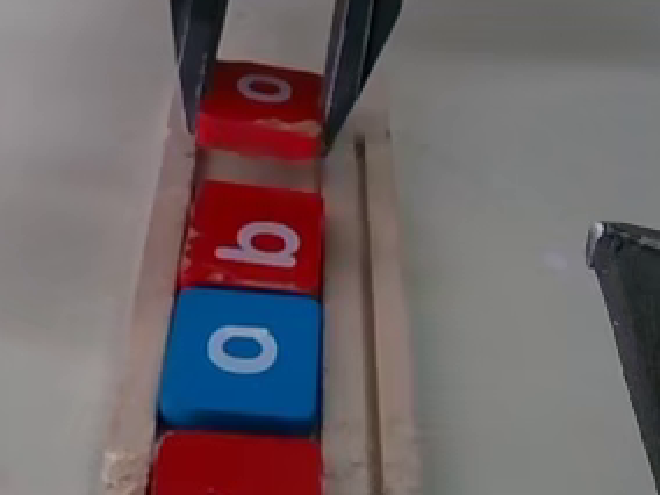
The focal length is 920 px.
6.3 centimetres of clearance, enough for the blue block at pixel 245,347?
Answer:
Yes
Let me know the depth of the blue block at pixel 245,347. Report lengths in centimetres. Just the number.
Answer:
19
